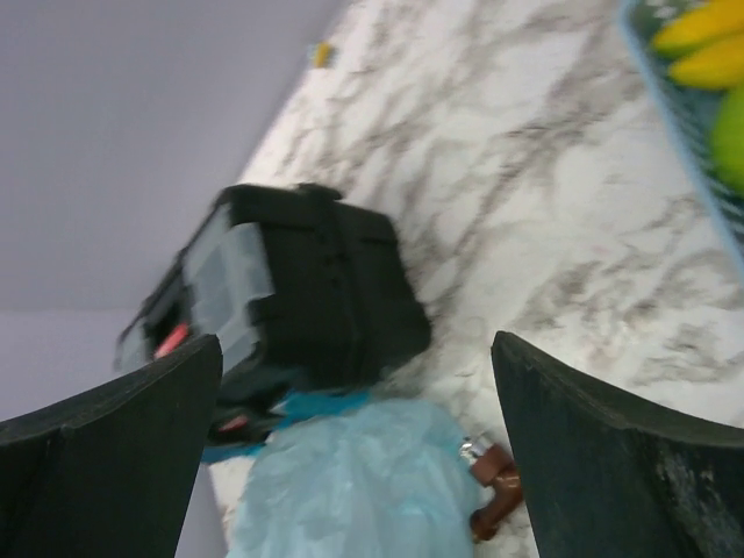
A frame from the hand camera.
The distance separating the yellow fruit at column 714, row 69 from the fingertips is 29.4 cm.
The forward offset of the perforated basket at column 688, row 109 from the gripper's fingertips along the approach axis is 20.4 cm.
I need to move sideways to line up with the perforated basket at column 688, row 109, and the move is 22.1 cm right.
